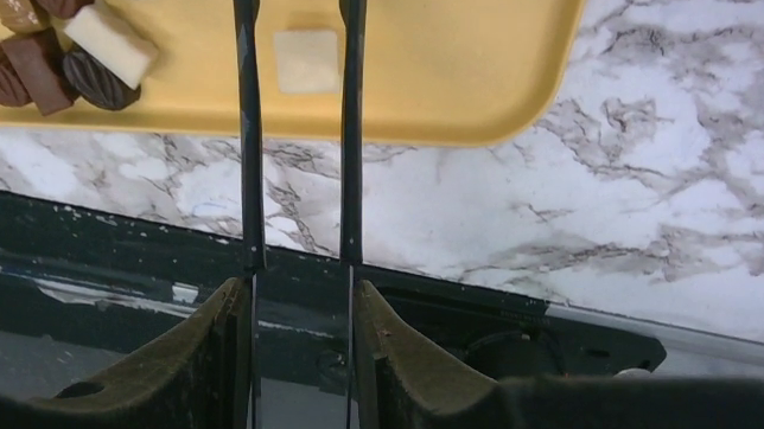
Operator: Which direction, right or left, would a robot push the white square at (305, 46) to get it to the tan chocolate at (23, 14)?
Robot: Left.
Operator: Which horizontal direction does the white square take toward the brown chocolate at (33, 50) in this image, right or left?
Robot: Left.
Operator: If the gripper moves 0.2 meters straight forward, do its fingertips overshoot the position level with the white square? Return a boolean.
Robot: True
